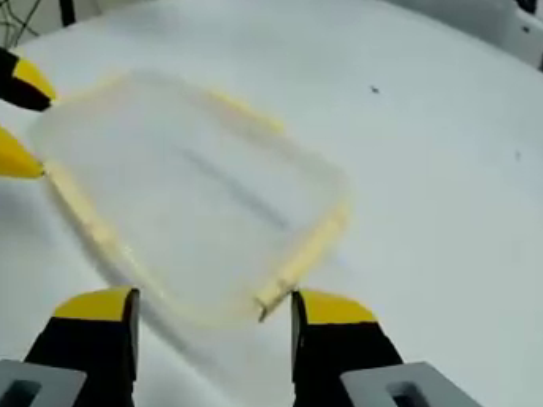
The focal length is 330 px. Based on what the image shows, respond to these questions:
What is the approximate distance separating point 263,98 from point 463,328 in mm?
281

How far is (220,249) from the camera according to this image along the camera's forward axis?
0.201m

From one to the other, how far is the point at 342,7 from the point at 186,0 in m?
0.355

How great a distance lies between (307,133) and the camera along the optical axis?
303 millimetres

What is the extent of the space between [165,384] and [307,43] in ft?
1.527

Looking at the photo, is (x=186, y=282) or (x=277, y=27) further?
(x=277, y=27)

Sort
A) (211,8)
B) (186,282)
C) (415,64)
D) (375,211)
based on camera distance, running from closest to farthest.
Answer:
(186,282) → (375,211) → (415,64) → (211,8)

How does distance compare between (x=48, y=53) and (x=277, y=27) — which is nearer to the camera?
(x=48, y=53)

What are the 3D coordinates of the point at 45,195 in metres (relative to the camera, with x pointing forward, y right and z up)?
(0.211, -0.167, 0.000)

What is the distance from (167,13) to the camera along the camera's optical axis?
0.508m

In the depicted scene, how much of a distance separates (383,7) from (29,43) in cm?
81.4

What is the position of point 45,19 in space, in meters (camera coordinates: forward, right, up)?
(0.667, -0.615, 0.495)

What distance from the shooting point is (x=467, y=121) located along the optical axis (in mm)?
368

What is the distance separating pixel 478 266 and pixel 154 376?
0.759ft

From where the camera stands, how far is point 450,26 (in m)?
0.739

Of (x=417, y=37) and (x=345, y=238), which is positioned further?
(x=417, y=37)

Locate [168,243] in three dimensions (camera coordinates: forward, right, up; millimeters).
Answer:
(199, -62, -26)

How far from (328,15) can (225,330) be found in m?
0.619

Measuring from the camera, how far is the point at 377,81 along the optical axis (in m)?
0.400

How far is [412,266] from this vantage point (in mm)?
218

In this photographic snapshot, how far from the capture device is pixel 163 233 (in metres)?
0.203

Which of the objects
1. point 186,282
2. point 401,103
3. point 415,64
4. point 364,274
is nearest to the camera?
point 186,282

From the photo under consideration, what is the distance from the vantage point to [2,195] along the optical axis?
7.93 inches
